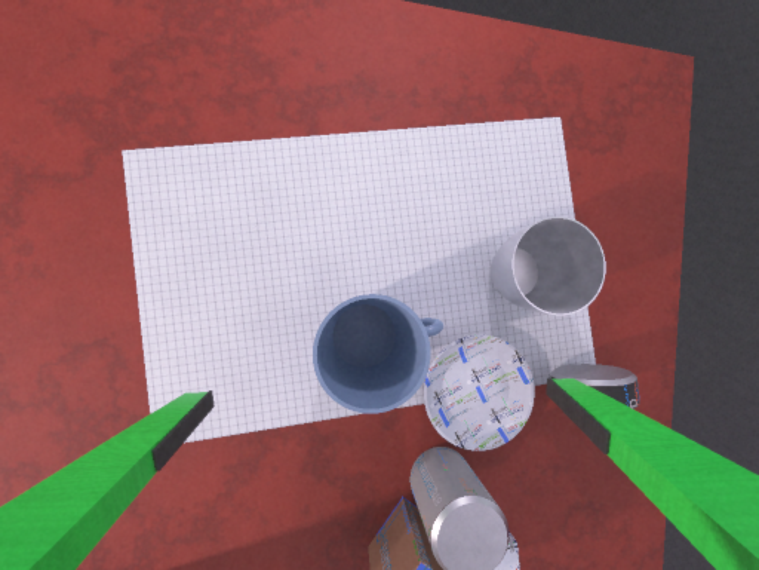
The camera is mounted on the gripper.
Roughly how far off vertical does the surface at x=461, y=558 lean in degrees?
~90 degrees
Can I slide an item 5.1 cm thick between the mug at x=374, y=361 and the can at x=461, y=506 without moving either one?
Yes
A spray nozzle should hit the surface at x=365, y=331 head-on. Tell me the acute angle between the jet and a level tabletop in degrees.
~90 degrees
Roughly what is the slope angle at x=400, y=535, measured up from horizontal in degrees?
~90 degrees
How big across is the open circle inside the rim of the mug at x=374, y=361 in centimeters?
~9.1 cm
